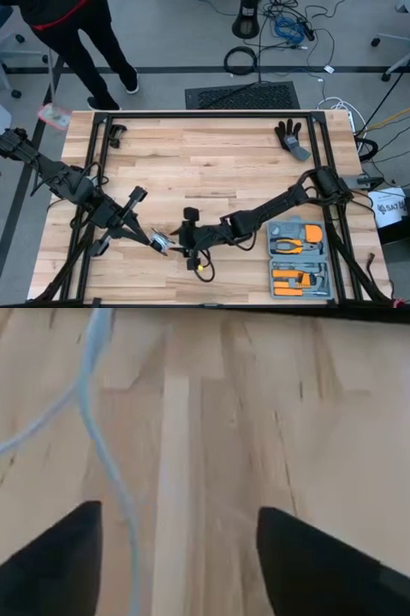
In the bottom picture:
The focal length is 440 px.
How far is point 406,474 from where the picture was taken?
0.290 metres

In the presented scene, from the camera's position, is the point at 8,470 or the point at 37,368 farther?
the point at 37,368

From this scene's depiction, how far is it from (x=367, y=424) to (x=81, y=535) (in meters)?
0.270

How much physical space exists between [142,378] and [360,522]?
168mm

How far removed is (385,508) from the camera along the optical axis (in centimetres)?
27.0

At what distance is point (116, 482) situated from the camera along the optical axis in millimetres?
249

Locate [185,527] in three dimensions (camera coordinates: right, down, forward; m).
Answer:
(-0.012, 0.035, 0.241)

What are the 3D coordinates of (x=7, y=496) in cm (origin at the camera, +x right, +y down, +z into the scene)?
(-11.0, 1.9, 23.4)

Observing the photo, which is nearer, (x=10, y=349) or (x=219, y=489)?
(x=219, y=489)

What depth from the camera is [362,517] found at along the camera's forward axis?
263mm

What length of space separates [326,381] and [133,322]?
15.8 cm

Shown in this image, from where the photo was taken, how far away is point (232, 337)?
361 millimetres

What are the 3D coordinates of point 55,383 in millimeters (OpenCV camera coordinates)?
(-105, -55, 298)

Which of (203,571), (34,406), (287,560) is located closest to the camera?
(287,560)

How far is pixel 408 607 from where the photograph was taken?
0.067 m

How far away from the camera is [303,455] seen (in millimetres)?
287

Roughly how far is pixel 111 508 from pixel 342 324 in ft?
0.877

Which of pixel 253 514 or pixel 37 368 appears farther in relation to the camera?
pixel 37 368

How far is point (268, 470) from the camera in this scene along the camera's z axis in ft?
0.904

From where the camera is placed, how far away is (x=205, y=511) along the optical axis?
249 millimetres

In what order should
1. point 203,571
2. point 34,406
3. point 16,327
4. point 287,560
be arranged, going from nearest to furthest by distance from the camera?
point 287,560 → point 203,571 → point 34,406 → point 16,327

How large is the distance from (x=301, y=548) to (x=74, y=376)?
0.842ft

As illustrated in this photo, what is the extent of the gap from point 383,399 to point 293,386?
0.064 metres
